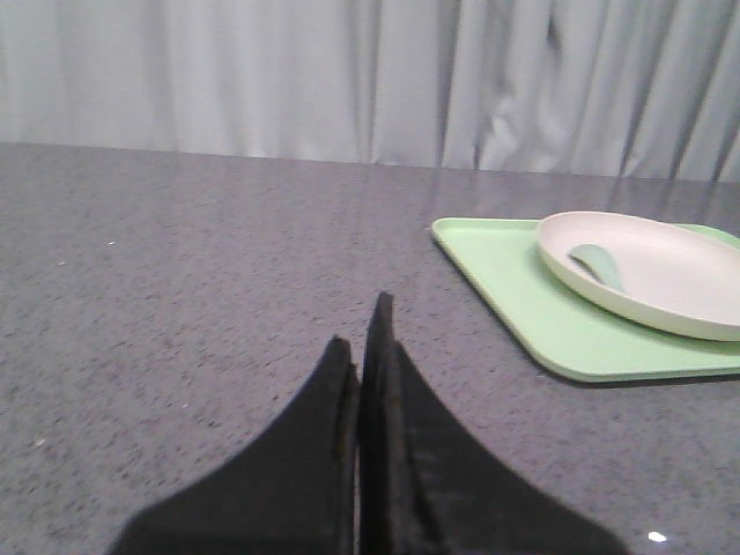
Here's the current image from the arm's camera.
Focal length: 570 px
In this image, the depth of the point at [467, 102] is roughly 80 cm.
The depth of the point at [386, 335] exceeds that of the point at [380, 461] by 3 cm.
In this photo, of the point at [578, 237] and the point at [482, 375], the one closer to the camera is the point at [482, 375].
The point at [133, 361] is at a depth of 35 cm.
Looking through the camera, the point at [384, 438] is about 9 cm away.
